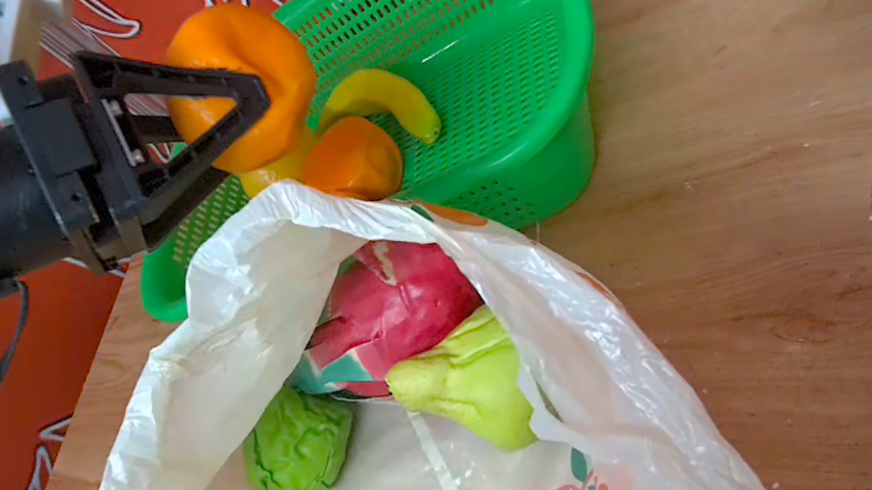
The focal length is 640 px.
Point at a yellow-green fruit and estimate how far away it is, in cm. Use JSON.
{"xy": [467, 387], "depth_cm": 31.8}
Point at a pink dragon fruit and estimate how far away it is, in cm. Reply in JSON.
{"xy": [394, 306], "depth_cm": 35.1}
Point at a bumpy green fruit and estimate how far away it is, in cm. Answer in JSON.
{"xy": [299, 446], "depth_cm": 39.1}
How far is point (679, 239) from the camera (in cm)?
34.8
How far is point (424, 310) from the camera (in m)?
0.349
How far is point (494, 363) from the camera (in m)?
0.315
